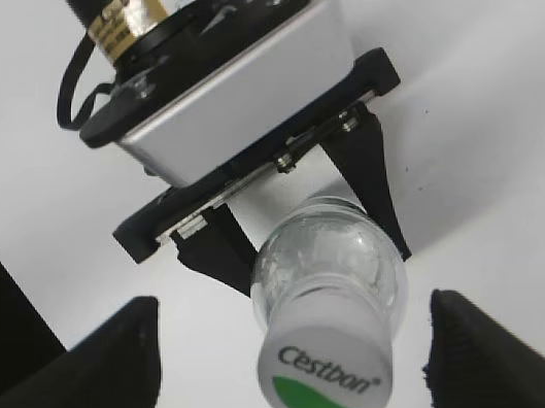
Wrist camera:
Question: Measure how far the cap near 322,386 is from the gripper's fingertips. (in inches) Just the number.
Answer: 0.5

